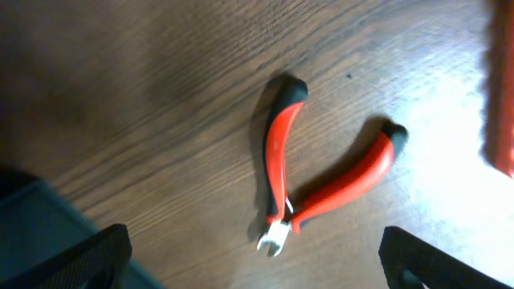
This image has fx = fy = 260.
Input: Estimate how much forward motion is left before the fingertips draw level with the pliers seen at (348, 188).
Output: Estimated 5.1 centimeters.
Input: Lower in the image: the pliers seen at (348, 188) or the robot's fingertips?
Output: In the image, the robot's fingertips appear lower than the pliers seen at (348, 188).
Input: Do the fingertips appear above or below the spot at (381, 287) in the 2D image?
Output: In the 2D image, the fingertips are above the spot at (381, 287).
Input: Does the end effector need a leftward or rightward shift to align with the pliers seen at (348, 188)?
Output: From what I can see, right.
